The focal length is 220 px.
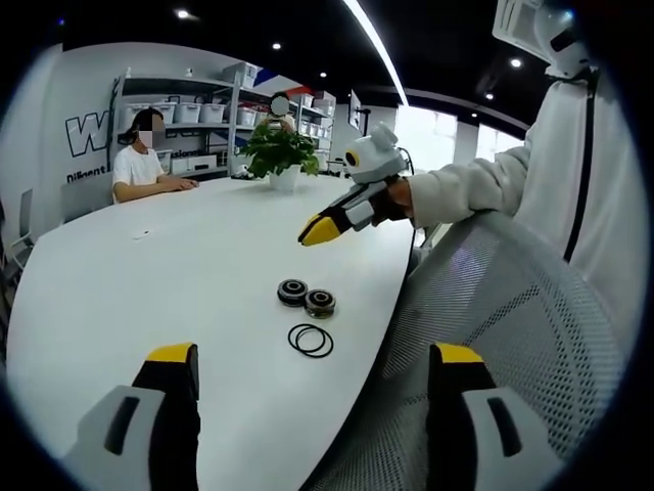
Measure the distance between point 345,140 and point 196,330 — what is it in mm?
5805

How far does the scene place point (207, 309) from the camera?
0.257m

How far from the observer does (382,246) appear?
0.500m

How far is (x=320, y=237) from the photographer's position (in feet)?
0.913

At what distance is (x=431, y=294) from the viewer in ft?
0.920

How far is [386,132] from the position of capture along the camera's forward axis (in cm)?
25.0

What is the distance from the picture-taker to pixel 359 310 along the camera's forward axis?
0.293 meters

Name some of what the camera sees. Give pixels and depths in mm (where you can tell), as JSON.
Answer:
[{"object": "wheels", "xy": [306, 296], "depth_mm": 282}, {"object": "rings", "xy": [310, 341]}]

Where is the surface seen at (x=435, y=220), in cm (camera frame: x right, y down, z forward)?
(17.6, -4.5, 30.1)

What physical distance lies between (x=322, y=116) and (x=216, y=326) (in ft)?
15.082

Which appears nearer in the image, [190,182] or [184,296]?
[184,296]

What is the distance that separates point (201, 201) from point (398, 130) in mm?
5436

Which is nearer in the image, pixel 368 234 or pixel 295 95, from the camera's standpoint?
pixel 368 234

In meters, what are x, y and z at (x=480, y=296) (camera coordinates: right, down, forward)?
(0.173, 0.051, 0.185)

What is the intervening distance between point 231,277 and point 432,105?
5.866m

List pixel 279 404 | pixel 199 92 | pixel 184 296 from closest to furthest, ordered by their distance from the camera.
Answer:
pixel 279 404, pixel 184 296, pixel 199 92

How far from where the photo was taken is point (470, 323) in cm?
17.4

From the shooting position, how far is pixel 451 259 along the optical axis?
0.292 m
